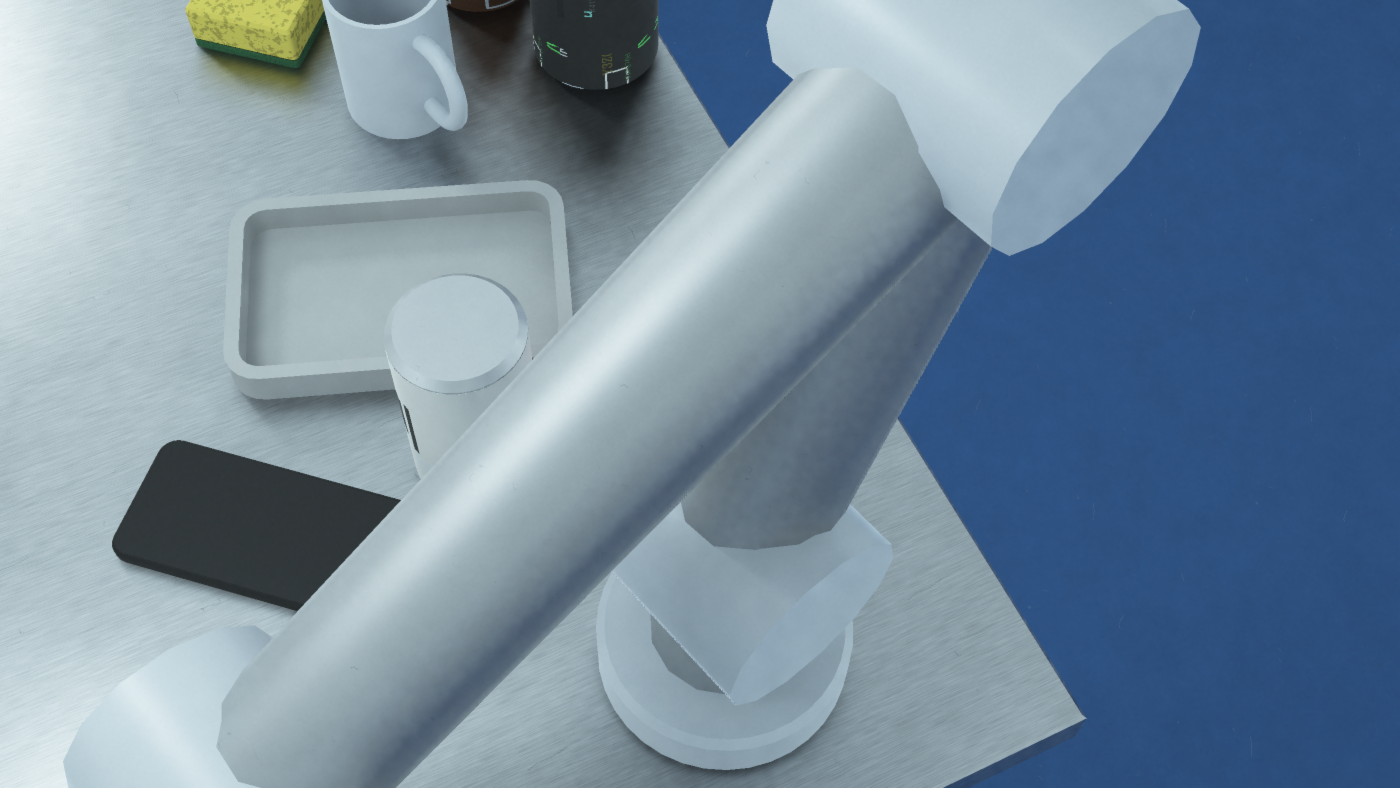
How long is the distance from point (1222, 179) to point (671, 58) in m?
1.356

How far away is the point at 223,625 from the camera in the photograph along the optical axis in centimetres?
80.0

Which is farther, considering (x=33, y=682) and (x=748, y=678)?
(x=33, y=682)

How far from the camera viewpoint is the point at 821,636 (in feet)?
2.296

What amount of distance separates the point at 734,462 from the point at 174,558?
13.19 inches

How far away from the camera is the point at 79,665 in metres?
0.788

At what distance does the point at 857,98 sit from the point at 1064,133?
0.064m

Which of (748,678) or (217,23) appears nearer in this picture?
(748,678)

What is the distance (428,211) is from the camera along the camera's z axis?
923mm

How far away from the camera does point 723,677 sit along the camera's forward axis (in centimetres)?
65.8

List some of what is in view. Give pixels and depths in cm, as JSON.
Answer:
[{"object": "mug", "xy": [397, 65], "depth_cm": 90.9}, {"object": "tray", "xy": [362, 261], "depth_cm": 91.1}]

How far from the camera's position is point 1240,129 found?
219.9 cm

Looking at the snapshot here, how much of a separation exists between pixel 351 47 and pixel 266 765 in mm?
459

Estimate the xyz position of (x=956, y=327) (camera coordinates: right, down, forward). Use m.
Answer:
(0.317, -0.082, 2.022)

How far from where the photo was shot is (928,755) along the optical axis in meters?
0.775

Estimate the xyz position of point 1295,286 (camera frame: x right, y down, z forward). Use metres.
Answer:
(0.753, -0.136, 2.067)

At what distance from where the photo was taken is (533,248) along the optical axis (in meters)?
0.919

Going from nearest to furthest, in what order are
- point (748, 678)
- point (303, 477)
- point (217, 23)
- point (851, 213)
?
point (851, 213), point (748, 678), point (303, 477), point (217, 23)
